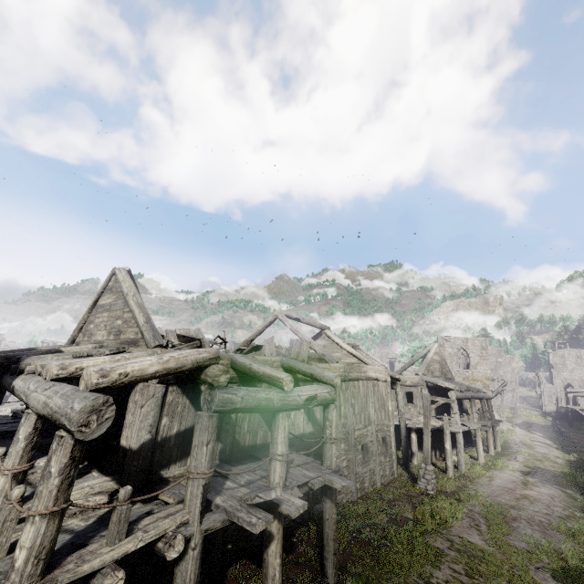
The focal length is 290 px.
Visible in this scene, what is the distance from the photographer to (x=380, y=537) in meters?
10.3

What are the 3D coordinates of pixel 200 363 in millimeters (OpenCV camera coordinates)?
(-1937, 1513, 6168)

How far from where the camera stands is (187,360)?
19.5 feet

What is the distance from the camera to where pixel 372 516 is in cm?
1149

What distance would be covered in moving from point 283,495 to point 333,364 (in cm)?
738

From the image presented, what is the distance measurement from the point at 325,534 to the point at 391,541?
3057 mm

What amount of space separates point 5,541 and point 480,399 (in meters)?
31.3

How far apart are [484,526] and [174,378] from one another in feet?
44.2

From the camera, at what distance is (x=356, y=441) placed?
14.0 m

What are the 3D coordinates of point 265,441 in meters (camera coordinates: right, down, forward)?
(-0.86, 4.96, 9.71)

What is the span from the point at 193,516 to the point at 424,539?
9.34 meters

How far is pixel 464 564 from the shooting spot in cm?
894

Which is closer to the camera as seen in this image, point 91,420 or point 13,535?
point 91,420

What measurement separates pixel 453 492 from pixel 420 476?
2.03 metres

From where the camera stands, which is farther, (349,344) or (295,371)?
(349,344)

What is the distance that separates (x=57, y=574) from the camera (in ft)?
12.7

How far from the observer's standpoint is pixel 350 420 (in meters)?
13.7

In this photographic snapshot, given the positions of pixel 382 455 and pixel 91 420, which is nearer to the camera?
pixel 91 420

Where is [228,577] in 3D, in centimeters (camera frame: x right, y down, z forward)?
(-164, 738, 756)

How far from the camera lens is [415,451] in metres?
19.8

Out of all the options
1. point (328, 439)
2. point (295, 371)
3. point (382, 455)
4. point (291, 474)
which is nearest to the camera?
point (291, 474)

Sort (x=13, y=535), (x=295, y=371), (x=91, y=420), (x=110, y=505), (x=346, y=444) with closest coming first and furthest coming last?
(x=91, y=420) < (x=110, y=505) < (x=13, y=535) < (x=295, y=371) < (x=346, y=444)

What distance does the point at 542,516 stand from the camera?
43.5 ft
